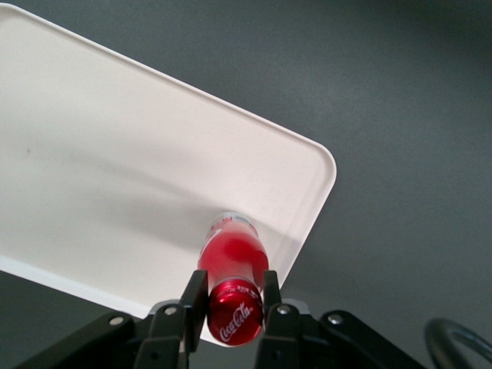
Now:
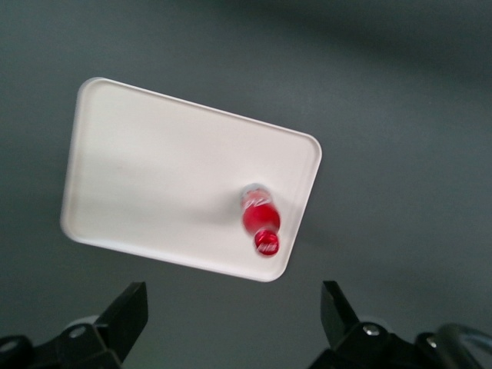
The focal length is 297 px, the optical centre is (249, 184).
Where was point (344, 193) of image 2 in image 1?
[358, 236]
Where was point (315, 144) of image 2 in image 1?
[328, 161]
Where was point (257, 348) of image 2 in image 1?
out of view
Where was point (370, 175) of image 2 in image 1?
[399, 216]
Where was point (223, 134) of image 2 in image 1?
[193, 125]
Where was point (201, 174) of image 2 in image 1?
[152, 178]
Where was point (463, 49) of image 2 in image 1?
out of view
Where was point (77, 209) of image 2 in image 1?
out of view
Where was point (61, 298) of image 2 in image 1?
out of view
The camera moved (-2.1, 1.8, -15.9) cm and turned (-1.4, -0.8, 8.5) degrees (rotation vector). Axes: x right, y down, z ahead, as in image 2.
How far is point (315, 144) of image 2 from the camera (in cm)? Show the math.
Match in image 1: (328, 161)
Lens distortion: small
Without the rotation = (328, 161) rotated by (1.4, 0.8, -8.5) degrees = (328, 142)
Disparity in x = 328 - 315 = 13 px
Pixels from centre = 328 - 249 = 79 px
Depth = (focal length × move right - pixels from centre × move ahead) / disparity = (297 × (-2.1) - 79 × (-15.9)) / 13 = (-623.7 - (-1256.1)) / 13 = 632.4 / 13 = 48.6 cm
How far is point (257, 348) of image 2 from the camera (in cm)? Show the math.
Match in image 1: out of view, so can't triangulate
Depth ≈ 56.0 cm
